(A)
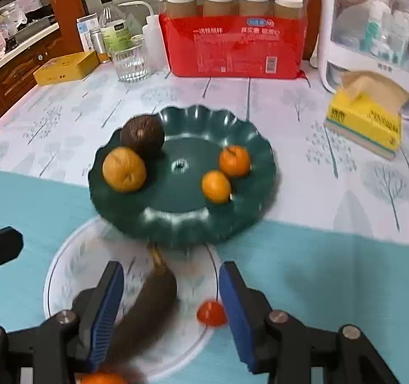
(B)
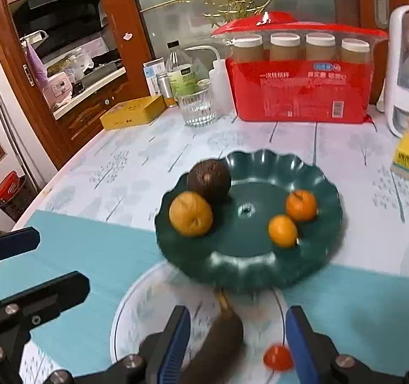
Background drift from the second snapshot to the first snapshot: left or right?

left

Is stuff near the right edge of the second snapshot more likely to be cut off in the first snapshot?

no

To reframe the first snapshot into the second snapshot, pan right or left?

left

